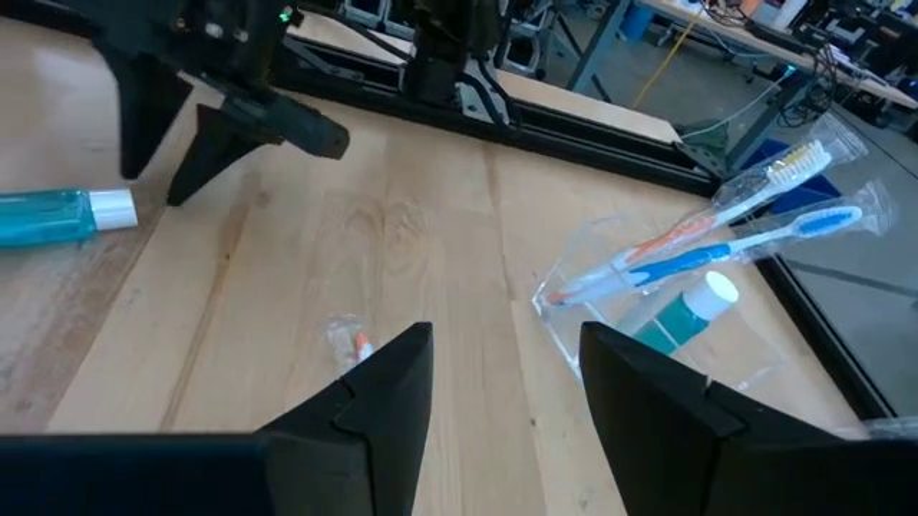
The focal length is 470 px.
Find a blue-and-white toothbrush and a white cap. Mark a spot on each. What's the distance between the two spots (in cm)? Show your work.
Blue-and-white toothbrush: pixel (824, 221), depth ≈ 25.7 cm
White cap: pixel (109, 201), depth ≈ 26.3 cm
Gap across the image ≈ 40.3 cm
Depth gap = 26.3 - 25.7 = 0.6 cm
Distance = sqrt(gap across the image^2 + depth gap^2) = sqrt(40.3^2 + 0.6^2) = 40.3 cm
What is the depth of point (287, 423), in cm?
6.1
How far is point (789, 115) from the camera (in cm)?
265.8
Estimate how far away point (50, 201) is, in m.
0.248
